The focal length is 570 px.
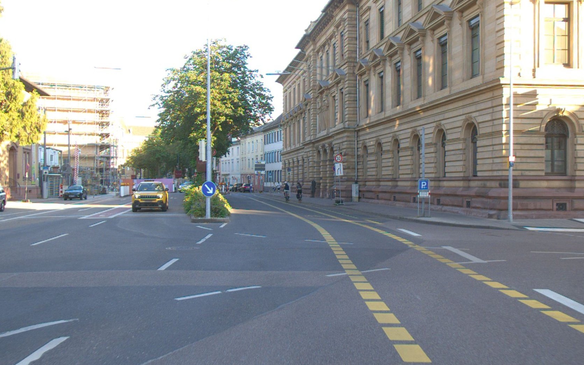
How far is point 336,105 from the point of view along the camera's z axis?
4970cm

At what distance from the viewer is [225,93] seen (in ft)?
111

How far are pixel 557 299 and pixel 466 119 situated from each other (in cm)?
2071

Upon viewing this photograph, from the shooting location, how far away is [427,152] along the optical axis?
3233 cm

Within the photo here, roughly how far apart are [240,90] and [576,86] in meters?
20.2

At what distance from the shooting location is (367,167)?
1702 inches

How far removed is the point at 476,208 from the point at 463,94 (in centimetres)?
535

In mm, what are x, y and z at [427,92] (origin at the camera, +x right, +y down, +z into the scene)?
(7878, -4970, 32654)

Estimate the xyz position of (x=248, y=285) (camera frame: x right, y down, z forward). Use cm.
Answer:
(-68, 152, 882)

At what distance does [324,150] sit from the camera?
5554cm

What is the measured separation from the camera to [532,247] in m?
14.4

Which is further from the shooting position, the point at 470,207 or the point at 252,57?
the point at 252,57

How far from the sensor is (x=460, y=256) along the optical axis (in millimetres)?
12295

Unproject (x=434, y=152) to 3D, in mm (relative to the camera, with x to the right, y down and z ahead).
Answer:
(7982, -1598, 31449)

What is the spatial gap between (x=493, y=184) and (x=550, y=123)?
3.72 m

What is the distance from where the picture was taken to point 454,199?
28.5 metres

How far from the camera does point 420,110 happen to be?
32.9 meters

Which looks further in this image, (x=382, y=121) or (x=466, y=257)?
(x=382, y=121)

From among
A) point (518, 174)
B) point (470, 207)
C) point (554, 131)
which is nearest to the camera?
point (518, 174)

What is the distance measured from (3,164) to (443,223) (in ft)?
128

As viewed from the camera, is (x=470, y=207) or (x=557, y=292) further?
(x=470, y=207)

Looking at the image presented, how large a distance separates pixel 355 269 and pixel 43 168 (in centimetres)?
5422

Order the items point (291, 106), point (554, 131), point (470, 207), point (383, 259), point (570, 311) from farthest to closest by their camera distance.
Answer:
1. point (291, 106)
2. point (470, 207)
3. point (554, 131)
4. point (383, 259)
5. point (570, 311)
